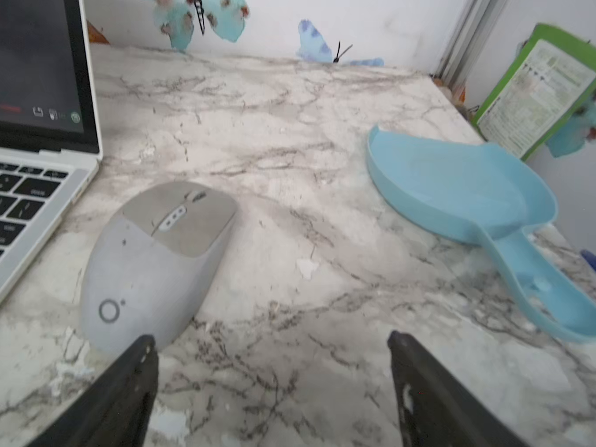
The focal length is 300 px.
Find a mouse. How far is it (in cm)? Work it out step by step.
Pixel: (163, 239)
Edges: (95, 243), (207, 290)
Apparent span = sqrt((207 - 95)^2 + (290 - 243)^2) = 121 px
True span ≈ 6.4 cm
Distance from the camera = focal length * true span / apparent span = 300 * 6.4 / 121 = 15.9 cm
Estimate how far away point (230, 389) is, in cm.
14.5
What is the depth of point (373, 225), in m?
0.23
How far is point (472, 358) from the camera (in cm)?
16.7
